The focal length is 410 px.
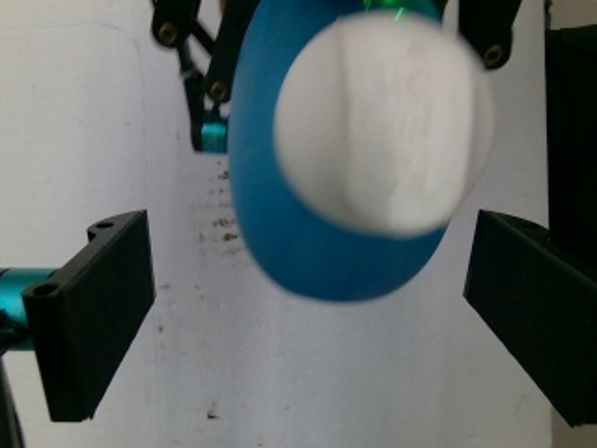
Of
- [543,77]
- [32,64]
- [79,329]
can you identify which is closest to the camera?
[79,329]

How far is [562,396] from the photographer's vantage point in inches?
3.01

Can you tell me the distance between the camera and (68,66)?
289 mm

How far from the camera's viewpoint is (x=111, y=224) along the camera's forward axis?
0.093 m

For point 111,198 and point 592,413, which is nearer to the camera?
point 592,413

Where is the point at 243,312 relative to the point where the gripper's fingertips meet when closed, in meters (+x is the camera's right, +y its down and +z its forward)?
(-0.044, 0.059, 0.187)

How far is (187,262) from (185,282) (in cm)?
1.5

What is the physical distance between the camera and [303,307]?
0.996ft

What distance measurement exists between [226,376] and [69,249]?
0.151 m

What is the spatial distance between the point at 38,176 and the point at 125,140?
71 millimetres

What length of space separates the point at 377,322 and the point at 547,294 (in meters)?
0.235

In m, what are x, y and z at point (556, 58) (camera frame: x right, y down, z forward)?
(0.260, -0.167, 0.422)

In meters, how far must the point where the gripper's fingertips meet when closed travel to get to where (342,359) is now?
0.216

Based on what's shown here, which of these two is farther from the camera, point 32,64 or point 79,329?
point 32,64

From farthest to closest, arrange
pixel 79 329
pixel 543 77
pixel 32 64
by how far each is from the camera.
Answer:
pixel 543 77
pixel 32 64
pixel 79 329

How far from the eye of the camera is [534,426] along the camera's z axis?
318 millimetres

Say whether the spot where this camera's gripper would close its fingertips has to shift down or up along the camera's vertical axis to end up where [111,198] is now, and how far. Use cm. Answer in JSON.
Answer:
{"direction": "up", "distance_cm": 2.6}

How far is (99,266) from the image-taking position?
0.250ft

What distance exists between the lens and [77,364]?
0.222 ft

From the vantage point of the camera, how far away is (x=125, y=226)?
9.0cm

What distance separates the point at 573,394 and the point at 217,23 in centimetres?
30.7

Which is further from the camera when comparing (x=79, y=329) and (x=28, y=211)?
(x=28, y=211)

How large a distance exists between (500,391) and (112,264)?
325mm

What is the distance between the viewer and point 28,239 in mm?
289

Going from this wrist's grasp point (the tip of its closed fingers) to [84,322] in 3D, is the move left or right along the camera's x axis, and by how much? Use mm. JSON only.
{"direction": "left", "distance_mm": 41}

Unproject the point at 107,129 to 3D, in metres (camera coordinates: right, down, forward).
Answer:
(-0.142, -0.070, 0.291)

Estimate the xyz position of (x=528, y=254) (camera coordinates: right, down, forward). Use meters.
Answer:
(0.048, 0.006, 0.086)
